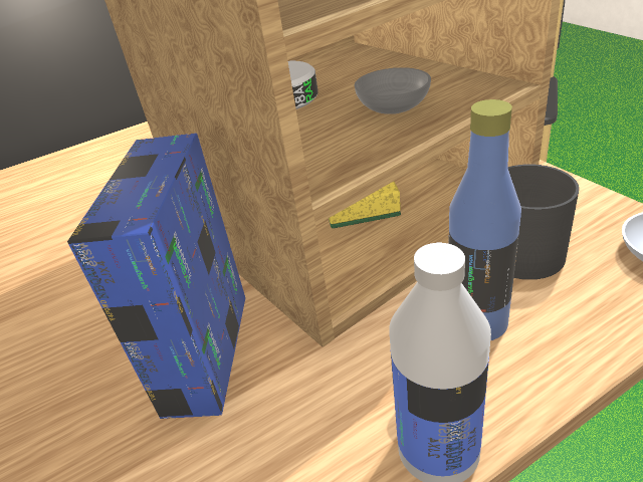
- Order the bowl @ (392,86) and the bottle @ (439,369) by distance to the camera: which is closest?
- The bottle
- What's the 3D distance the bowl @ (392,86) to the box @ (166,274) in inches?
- 14.4 in
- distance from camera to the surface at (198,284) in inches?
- 18.0 in
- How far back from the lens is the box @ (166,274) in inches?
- 15.3 in
